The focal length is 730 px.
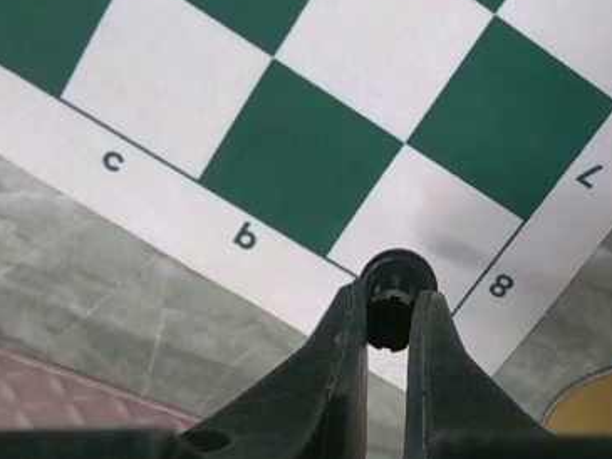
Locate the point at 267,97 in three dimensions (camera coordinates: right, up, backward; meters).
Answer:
(-0.009, 0.032, -0.177)

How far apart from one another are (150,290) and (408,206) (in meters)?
0.072

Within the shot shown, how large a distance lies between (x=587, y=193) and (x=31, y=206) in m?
0.141

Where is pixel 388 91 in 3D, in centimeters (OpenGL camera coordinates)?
(2.0, 3.3, -17.3)

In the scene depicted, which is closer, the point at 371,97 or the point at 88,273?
the point at 371,97

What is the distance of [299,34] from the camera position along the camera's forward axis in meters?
0.171

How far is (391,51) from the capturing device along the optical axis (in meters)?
0.169

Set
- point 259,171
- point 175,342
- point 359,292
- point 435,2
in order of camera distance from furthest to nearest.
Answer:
1. point 175,342
2. point 259,171
3. point 435,2
4. point 359,292

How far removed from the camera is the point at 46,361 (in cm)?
21.3

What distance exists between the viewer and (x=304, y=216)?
0.187 m

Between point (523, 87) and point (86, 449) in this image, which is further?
point (523, 87)

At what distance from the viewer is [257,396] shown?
90mm

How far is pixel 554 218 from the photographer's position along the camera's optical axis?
0.179 metres

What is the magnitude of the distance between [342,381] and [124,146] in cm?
11.2

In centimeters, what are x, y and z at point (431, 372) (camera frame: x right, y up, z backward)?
(1.6, -1.9, -9.4)

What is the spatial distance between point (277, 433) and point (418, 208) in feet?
0.374

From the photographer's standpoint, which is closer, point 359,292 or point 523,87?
point 359,292

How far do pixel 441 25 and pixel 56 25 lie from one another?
0.089m

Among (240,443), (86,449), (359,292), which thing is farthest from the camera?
(359,292)

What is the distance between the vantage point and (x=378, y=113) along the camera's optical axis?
0.175m

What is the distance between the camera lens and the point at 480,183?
178 millimetres

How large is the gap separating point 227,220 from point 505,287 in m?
0.074

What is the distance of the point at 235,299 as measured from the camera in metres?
0.199
